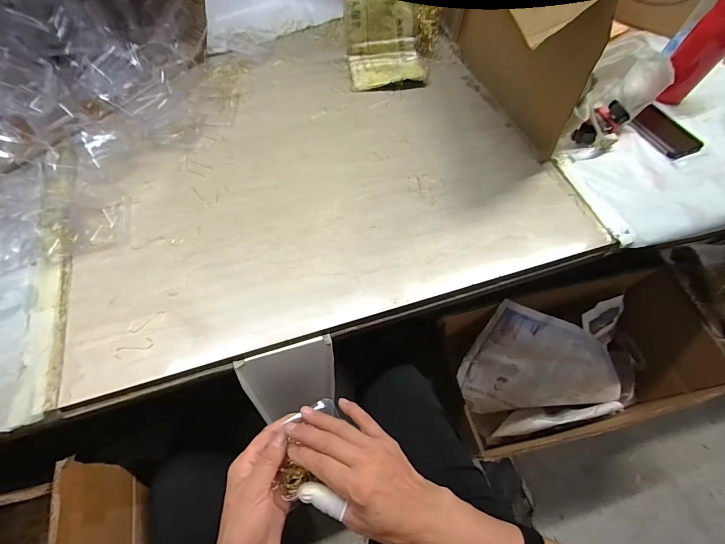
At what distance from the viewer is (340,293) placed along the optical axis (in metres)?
0.454

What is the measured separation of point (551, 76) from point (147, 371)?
2.202 feet

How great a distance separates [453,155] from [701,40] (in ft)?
1.666

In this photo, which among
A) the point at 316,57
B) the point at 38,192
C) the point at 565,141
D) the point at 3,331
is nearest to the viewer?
the point at 3,331

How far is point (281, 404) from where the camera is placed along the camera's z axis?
431 millimetres

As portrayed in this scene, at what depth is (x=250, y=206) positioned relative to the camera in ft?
1.700

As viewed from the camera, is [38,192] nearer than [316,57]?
Yes

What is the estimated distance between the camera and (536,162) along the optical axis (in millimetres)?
585

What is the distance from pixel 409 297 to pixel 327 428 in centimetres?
19.0

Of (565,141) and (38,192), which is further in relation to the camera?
(565,141)

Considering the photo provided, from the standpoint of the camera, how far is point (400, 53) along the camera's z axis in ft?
2.318

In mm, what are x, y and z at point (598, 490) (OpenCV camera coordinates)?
(731, 678, 1084)

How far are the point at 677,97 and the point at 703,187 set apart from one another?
0.807ft

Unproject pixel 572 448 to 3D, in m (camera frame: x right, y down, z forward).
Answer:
(0.655, 0.550, 1.090)

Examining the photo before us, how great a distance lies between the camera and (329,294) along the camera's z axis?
17.79 inches

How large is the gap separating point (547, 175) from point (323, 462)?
54.4 centimetres

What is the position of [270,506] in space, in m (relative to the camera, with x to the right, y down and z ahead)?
(-0.087, 0.220, 0.328)

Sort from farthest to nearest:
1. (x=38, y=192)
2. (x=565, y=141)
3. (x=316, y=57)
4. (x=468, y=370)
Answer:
(x=468, y=370)
(x=316, y=57)
(x=565, y=141)
(x=38, y=192)

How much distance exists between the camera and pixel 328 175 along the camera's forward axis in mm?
549

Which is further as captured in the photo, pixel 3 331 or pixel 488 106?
pixel 488 106

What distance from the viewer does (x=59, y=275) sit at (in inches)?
18.00

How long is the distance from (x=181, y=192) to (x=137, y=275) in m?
0.145

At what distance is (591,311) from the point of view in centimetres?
86.6
